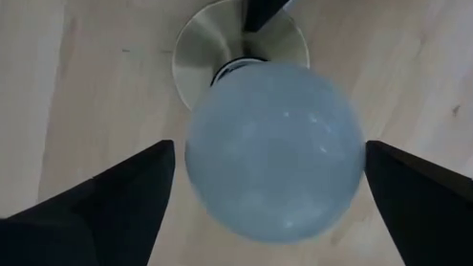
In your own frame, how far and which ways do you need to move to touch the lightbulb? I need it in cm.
Right 0.1 cm, up 0.7 cm, back 0.9 cm.
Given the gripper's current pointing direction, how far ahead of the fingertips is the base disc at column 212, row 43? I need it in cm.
13.0 cm.
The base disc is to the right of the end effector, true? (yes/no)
No.
